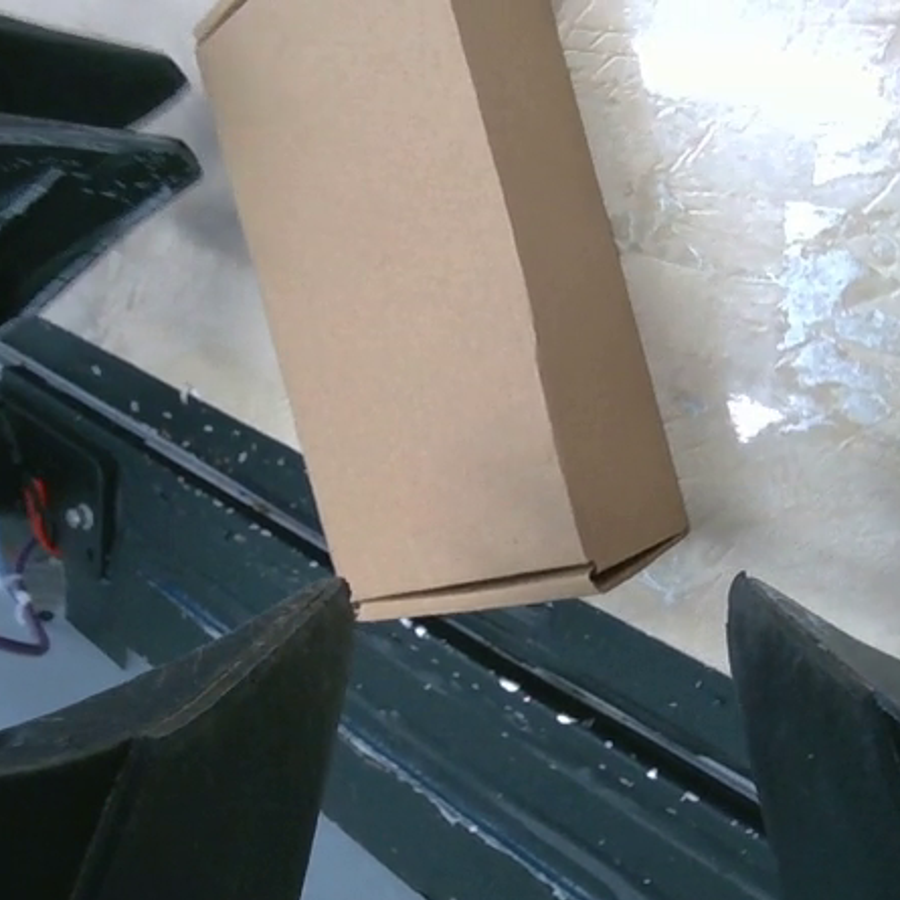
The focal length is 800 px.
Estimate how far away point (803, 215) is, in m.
0.193
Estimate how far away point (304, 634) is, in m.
0.117
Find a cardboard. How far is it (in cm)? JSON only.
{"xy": [409, 160], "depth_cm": 19.6}
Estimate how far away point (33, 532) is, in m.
0.458
